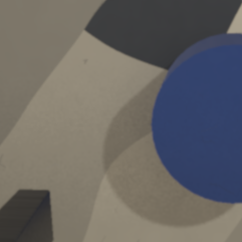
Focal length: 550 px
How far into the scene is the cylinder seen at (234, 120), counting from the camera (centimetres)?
16.9 centimetres.
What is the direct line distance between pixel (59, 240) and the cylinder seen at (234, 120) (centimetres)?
8.8 centimetres.
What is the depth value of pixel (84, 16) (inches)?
7.5 inches.
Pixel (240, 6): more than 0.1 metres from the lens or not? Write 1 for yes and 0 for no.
1
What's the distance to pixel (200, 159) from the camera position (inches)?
6.9 inches.
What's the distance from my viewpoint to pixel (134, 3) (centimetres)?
18.6 centimetres.
